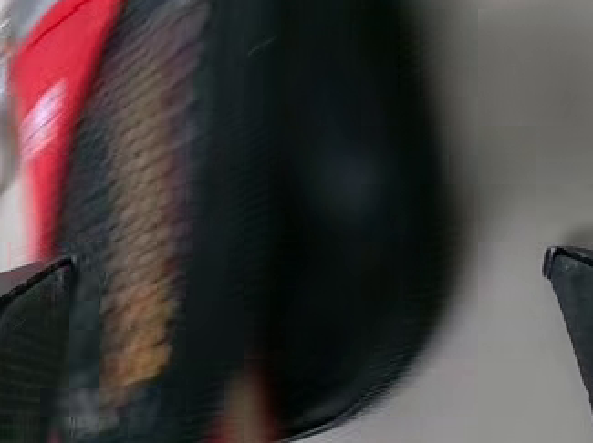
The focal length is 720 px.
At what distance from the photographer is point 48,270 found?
9.2 centimetres

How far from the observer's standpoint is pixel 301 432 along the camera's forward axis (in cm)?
12.4

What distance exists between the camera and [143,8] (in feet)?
0.474

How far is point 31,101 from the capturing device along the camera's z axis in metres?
0.186

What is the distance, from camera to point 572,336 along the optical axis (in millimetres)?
102

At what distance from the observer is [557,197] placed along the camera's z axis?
116 mm

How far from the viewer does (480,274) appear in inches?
4.77

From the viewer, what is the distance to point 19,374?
77 millimetres

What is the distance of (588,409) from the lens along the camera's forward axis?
4.13 inches
